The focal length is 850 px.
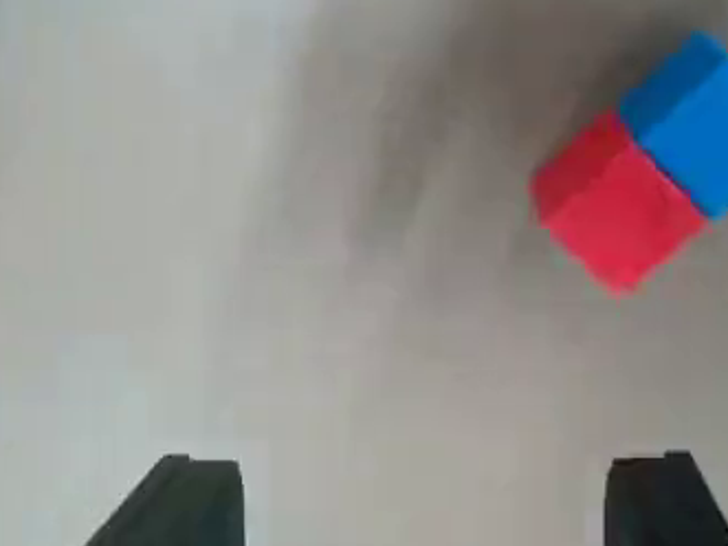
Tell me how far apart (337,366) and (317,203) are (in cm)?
6.3

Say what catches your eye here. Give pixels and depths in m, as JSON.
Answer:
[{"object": "red magnetic block", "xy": [616, 201], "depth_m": 0.228}, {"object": "blue magnetic block", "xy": [715, 126], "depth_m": 0.216}]

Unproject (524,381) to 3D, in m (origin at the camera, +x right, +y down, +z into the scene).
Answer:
(0.058, 0.039, 0.304)

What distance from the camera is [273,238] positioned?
28.5 cm

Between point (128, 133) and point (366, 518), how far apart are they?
0.560 feet

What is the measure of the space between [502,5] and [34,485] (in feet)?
0.811

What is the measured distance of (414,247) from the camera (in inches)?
11.10

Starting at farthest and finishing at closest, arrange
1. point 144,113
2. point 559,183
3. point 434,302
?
point 434,302 → point 144,113 → point 559,183

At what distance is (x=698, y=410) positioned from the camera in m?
0.305

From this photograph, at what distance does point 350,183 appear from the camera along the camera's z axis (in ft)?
0.895

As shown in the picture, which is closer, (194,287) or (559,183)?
(559,183)

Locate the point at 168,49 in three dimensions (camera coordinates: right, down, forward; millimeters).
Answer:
(-57, -66, 257)

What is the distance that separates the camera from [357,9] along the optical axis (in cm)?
24.6

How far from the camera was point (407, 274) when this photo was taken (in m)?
0.287

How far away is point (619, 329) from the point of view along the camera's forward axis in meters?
0.291

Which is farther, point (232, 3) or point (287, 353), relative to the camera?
point (287, 353)

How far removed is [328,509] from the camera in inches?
13.37

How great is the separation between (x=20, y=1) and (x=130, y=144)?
1.99 inches
